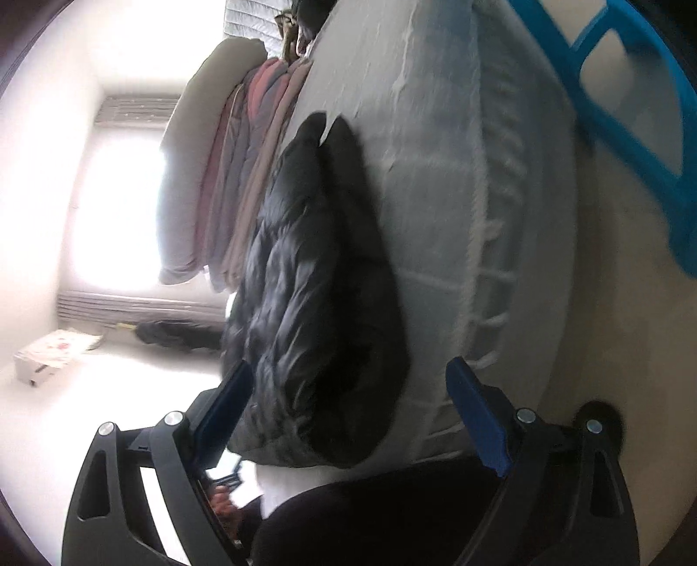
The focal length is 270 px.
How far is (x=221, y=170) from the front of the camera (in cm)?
65.7

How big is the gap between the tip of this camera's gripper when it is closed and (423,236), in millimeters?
93

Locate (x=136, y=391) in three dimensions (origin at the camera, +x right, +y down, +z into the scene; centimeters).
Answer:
(-155.1, 74.9, 136.7)

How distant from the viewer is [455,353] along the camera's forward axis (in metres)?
0.135

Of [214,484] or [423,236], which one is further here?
[214,484]

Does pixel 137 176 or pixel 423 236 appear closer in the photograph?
pixel 423 236

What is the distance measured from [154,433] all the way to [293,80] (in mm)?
772

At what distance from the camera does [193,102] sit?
501 millimetres

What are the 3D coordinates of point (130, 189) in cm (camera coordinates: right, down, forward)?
(-208.5, -94.2, 176.7)

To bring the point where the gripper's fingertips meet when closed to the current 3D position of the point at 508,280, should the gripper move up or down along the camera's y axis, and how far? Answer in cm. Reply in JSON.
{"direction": "up", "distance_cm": 4.1}

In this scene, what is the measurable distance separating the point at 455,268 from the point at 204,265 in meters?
0.882

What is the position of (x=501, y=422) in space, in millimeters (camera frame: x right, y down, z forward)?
(47, 42, 66)

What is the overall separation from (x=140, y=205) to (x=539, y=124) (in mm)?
2784

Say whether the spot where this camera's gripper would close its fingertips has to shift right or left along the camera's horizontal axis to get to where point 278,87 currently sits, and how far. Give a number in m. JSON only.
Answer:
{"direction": "left", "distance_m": 0.190}

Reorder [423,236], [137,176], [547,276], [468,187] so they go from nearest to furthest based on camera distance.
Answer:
[547,276]
[468,187]
[423,236]
[137,176]

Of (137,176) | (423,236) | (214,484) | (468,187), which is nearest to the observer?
(468,187)

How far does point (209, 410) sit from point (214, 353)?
8.350 feet

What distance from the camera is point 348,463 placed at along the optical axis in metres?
0.136

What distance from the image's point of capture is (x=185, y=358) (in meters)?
2.038

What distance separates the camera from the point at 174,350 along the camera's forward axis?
206.6 centimetres

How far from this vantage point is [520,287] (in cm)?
11.5

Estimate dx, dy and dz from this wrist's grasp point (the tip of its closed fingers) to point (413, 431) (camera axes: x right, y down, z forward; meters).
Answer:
(0.038, 0.052, 0.016)

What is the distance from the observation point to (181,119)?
52.0 centimetres

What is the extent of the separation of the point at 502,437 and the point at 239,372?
0.350 ft

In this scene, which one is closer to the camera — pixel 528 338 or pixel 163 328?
pixel 528 338

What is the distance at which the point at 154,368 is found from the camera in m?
1.726

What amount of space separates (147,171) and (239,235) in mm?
2105
